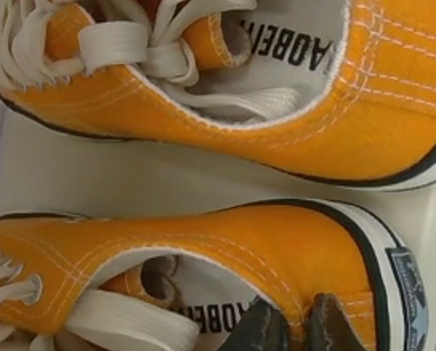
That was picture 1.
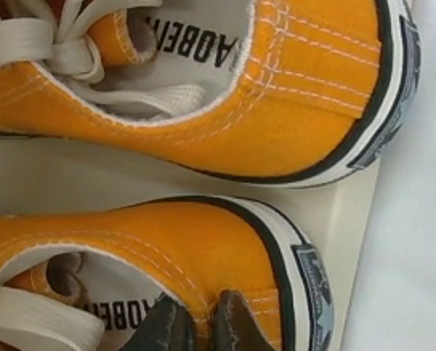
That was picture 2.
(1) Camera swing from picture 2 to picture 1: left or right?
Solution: Left.
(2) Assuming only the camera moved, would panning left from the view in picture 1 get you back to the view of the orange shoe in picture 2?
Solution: No.
